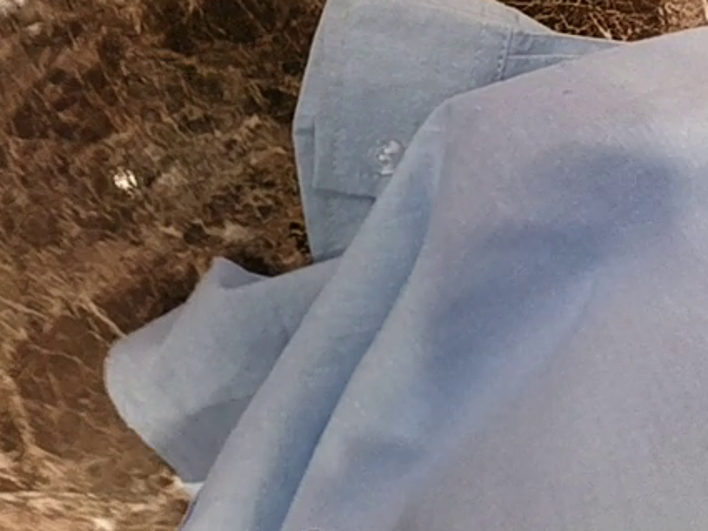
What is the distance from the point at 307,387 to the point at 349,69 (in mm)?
99

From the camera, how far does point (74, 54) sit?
171 millimetres

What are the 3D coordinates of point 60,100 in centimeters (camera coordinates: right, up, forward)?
(-10.1, 5.6, 17.4)

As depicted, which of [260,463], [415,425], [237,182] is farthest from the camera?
[237,182]

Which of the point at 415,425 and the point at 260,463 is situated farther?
the point at 260,463

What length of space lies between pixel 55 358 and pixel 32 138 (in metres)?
0.080

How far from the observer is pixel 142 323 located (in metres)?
0.189

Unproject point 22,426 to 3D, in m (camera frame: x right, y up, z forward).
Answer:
(-0.129, -0.064, 0.192)

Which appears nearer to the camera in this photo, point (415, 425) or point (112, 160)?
point (415, 425)

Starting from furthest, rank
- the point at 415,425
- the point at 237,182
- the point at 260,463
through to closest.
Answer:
1. the point at 237,182
2. the point at 260,463
3. the point at 415,425

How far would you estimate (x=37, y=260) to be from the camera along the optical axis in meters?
0.182

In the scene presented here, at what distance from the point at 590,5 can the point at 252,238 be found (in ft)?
0.490

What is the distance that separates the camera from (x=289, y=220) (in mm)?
188

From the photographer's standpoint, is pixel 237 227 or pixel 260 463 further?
pixel 237 227

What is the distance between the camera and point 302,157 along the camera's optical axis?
0.594 feet

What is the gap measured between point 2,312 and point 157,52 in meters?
0.110

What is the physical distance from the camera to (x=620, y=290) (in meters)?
0.141

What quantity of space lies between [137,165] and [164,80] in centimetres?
3.0

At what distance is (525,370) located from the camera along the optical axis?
14.0 centimetres

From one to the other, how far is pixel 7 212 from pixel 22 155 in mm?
21

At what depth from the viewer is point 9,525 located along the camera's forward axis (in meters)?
0.198

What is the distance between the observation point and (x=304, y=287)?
0.576 feet

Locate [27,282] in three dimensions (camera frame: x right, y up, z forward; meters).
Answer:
(-0.117, -0.007, 0.183)
